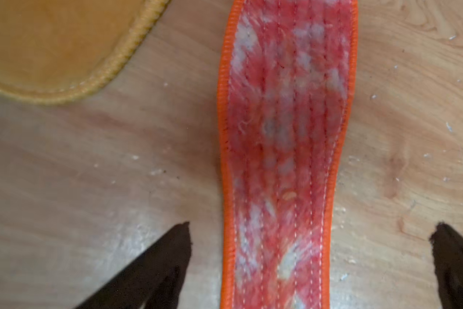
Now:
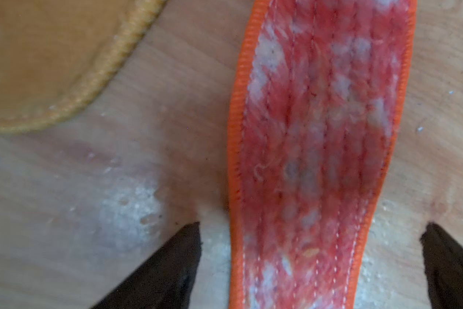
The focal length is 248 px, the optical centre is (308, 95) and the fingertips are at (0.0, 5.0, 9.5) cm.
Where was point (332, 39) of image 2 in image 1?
[294, 26]
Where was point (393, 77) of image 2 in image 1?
[344, 53]
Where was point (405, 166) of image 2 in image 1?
[364, 128]
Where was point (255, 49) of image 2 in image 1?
[235, 34]
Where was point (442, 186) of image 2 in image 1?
[398, 144]
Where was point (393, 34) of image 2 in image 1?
[341, 21]
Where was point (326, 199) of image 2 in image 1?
[299, 151]
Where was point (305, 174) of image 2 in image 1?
[279, 130]
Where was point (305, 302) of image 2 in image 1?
[287, 241]
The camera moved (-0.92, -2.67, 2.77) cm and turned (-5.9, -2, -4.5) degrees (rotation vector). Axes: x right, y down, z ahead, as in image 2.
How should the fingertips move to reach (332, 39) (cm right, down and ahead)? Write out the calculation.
In image 1: (294, 26)
Lens distortion: small
Without the rotation = (294, 26) rotated by (5.9, 2, 4.5) degrees = (309, -3)
Parallax in y = -3 - 39 = -42 px
Pixels from centre = -3 - 95 = -98 px
Depth = (focal length * move down - pixels from centre * move ahead) / parallax = (248 * (-2.67) - (-98) * 2.77) / (-42) = (-662.16 - (-271.46)) / (-42) = -390.7 / (-42) = 9.3 cm
Right of the camera = (x - centre x) * depth / focal length = (332 - 308) * 9.3 / 248 = 0.9 cm
Down from the camera = (y - centre y) * depth / focal length = (39 - 95) * 9.3 / 248 = -2.1 cm
From the fingertips = (right, down, depth) - fingertips = (0.9, -2.1, 9.3) - (0.0, 5.0, 9.5) = (0.9, -7.1, -0.2) cm
Between the fingers? no
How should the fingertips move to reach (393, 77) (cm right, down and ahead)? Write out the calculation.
In image 1: (344, 53)
Lens distortion: small
Without the rotation = (344, 53) rotated by (5.9, 2, 4.5) degrees = (358, 29)
Parallax in y = 29 - 77 = -48 px
Pixels from centre = 29 - 95 = -66 px
Depth = (focal length * move down - pixels from centre * move ahead) / parallax = (248 * (-2.67) - (-66) * 2.77) / (-48) = (-662.16 - (-182.82)) / (-48) = -479.34 / (-48) = 10.0 cm
Right of the camera = (x - centre x) * depth / focal length = (393 - 308) * 10.0 / 248 = 3.4 cm
Down from the camera = (y - centre y) * depth / focal length = (77 - 95) * 10.0 / 248 = -0.7 cm
From the fingertips = (right, down, depth) - fingertips = (3.4, -0.7, 10.0) - (0.0, 5.0, 9.5) = (3.4, -5.7, 0.5) cm
Between the fingers? no
